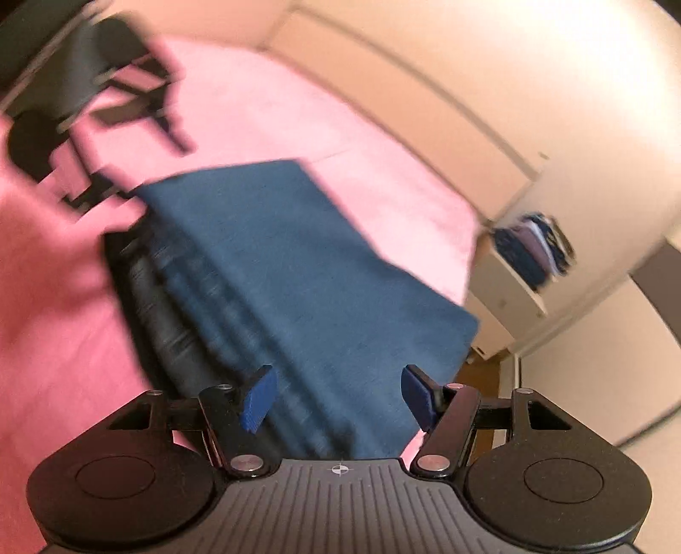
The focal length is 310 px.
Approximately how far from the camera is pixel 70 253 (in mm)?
243

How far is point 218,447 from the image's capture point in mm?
64

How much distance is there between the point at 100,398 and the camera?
0.193 metres

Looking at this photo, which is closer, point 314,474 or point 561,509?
point 561,509

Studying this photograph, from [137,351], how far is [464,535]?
0.265m

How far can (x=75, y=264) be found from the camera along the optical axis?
241 mm

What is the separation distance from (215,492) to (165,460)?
0.014 metres

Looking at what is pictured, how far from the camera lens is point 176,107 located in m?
0.519

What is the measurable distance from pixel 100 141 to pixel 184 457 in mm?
530

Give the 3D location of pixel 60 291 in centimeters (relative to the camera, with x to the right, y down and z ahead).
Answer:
(-25.5, -0.9, 21.8)

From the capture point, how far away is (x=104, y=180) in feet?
0.587

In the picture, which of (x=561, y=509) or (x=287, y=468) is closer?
(x=561, y=509)

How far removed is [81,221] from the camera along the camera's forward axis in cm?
27.0

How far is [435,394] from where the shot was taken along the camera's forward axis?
0.095 metres

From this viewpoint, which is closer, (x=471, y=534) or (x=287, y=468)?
(x=471, y=534)

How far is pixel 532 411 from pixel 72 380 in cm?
28.9

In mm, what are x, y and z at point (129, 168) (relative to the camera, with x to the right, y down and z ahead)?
(-288, -186, 357)

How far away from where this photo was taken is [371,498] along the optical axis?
2.00 inches

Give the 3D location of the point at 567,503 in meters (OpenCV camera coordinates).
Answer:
(0.043, 0.037, 0.038)

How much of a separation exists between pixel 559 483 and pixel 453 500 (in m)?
0.023
